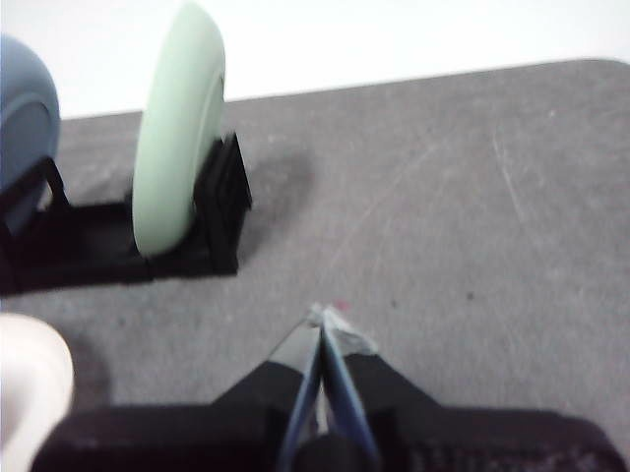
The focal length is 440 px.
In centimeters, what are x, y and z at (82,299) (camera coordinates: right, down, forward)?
(-19.0, 5.1, 35.2)

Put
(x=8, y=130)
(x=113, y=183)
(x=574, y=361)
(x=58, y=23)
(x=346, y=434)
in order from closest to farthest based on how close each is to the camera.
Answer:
1. (x=346, y=434)
2. (x=574, y=361)
3. (x=8, y=130)
4. (x=113, y=183)
5. (x=58, y=23)

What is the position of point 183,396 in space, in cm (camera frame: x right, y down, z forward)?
(-8.3, 9.7, 26.7)

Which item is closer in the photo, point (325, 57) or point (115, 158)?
point (115, 158)

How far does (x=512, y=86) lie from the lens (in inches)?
25.55

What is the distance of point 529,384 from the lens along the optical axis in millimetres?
248

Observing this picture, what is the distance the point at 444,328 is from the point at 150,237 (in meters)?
0.21

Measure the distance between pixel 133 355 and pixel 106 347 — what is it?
23 millimetres

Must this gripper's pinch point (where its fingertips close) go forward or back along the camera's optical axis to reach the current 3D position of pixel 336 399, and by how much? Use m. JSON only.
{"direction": "back", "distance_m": 0.032}

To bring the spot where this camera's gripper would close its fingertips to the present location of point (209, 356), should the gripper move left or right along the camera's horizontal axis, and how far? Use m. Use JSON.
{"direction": "left", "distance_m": 0.074}

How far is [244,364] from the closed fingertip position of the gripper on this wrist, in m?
0.17

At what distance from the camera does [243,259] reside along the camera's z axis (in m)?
0.37

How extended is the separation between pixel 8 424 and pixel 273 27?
24.58 inches

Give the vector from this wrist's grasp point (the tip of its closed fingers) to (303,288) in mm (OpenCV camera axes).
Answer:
(-14, 15, 200)

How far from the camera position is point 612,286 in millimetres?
301

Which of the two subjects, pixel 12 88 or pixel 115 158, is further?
pixel 115 158

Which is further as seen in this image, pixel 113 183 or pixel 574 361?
pixel 113 183

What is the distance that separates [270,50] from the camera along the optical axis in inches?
28.09

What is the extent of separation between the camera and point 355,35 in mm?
704

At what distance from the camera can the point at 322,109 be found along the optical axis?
65.9cm

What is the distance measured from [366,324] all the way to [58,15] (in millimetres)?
699

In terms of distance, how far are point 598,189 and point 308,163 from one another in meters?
0.29

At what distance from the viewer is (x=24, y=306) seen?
35.2 centimetres

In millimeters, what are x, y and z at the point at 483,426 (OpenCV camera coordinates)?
(20, 24, 55)

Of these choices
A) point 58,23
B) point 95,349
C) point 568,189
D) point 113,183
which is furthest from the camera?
point 58,23

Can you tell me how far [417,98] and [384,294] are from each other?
0.42 meters

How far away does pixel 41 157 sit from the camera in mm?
404
